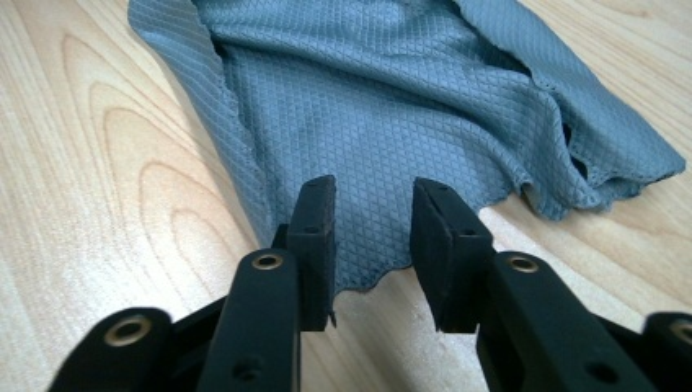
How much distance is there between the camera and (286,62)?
0.447 feet

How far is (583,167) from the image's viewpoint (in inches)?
4.75

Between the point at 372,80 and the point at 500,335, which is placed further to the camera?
the point at 372,80

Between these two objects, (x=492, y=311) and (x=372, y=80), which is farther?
(x=372, y=80)

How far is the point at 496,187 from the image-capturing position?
12.2 centimetres

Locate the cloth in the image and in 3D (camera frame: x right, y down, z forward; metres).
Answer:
(392,90), at (0.017, -0.037, 0.126)

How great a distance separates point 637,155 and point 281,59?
128 mm

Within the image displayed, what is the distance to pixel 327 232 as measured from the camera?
7.4 centimetres

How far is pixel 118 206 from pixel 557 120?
146 mm

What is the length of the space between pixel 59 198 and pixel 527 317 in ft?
0.442

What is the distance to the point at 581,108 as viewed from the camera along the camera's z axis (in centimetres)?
11.7

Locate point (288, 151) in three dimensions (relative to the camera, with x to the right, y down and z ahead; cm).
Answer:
(-1.9, -1.5, 11.7)

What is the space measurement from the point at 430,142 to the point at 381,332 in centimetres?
6.7

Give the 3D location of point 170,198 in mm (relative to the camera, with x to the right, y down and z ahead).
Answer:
(-57, 1, 115)

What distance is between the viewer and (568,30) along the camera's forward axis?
16.4 cm

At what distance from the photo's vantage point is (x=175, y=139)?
12.5 cm

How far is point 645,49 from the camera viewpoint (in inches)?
6.32

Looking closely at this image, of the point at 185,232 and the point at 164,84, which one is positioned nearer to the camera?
the point at 185,232
